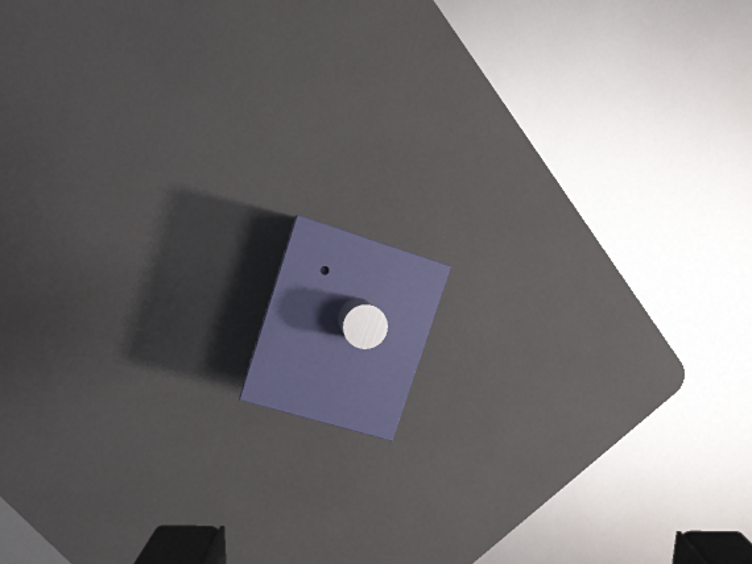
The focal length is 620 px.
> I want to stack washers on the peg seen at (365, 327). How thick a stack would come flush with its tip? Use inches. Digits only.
1.0
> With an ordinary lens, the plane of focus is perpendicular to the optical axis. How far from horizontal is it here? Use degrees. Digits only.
10
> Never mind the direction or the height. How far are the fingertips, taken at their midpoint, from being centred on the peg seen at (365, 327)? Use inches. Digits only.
0.5
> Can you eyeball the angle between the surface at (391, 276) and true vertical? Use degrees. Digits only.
90
